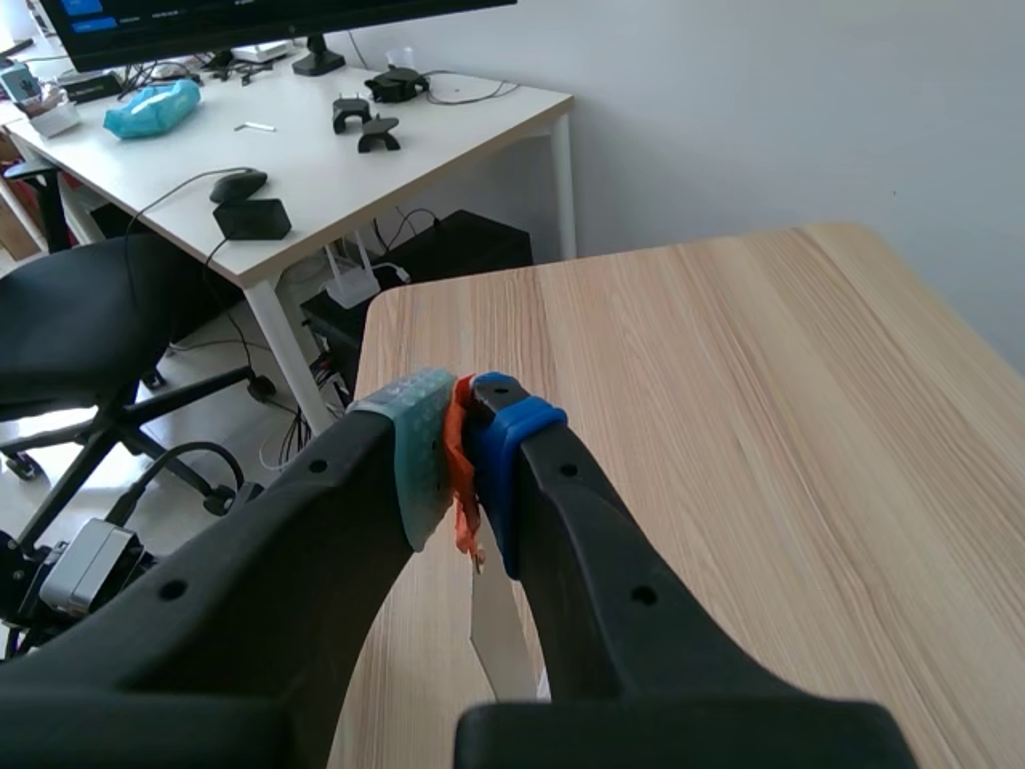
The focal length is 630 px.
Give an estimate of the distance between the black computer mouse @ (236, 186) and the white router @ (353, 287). 31 cm.
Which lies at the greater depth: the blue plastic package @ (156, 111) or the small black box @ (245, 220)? The blue plastic package.
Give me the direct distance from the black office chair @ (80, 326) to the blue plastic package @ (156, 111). 48 cm.
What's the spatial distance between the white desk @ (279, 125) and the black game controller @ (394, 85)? 25 cm.
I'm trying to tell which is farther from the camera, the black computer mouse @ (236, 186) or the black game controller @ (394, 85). The black game controller.
